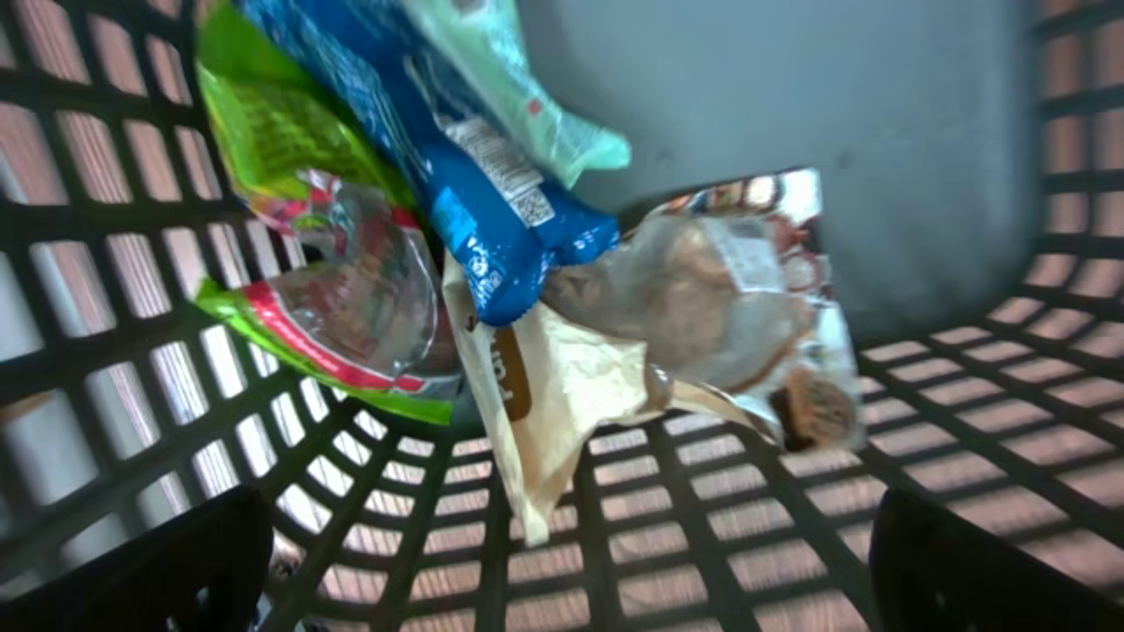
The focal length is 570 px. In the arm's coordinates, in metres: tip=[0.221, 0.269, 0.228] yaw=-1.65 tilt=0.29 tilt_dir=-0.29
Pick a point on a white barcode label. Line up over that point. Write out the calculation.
White barcode label: at (510, 169)
Going straight down, the gripper lands at: (541, 344)
Offset right in the picture ≈ -0.012 m
Offset up in the picture ≈ 0.067 m
Picture right, in the arm's axes = (cos(yaw), sin(yaw)) = (cos(-1.65), sin(-1.65)) = (-0.079, -0.997)
Picture up, in the arm's axes = (-sin(yaw), cos(yaw)) = (0.997, -0.079)
Move = offset right × picture right + offset up × picture up = -0.012 × (-0.079, -0.997) + 0.067 × (0.997, -0.079) = (0.068, 0.007) m
Goal = tip + move = (0.221, 0.269) + (0.068, 0.007) = (0.289, 0.276) m
Length of the move = √(0.068² + 0.007²) = 0.068 m
Already lined up (within 0.02 m)? 0.068 ≥ 0.02, so no
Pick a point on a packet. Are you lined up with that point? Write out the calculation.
Packet: at (345, 316)
Going straight down, the gripper lands at: (541, 344)
Offset right in the picture ≈ -0.075 m
Offset up in the picture ≈ 0.011 m
Picture right, in the arm's axes = (cos(yaw), sin(yaw)) = (cos(-1.65), sin(-1.65)) = (-0.079, -0.997)
Picture up, in the arm's axes = (-sin(yaw), cos(yaw)) = (0.997, -0.079)
Move = offset right × picture right + offset up × picture up = -0.075 × (-0.079, -0.997) + 0.011 × (0.997, -0.079) = (0.017, 0.074) m
Goal = tip + move = (0.221, 0.269) + (0.017, 0.074) = (0.238, 0.343) m
Length of the move = √(0.017² + 0.074²) = 0.076 m
Lined up (within 0.02 m)? 0.076 ≥ 0.02, so no
